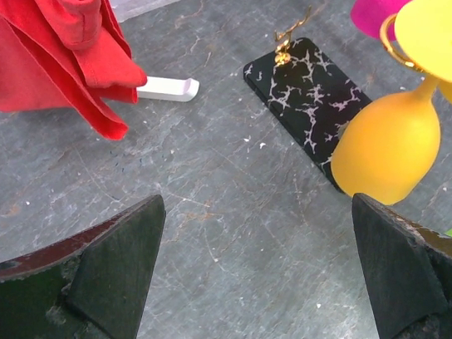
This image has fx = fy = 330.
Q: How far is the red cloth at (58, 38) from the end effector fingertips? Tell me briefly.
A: My estimate: 23.0 cm.
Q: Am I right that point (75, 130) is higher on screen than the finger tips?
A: Yes.
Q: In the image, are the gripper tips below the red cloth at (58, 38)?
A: Yes.
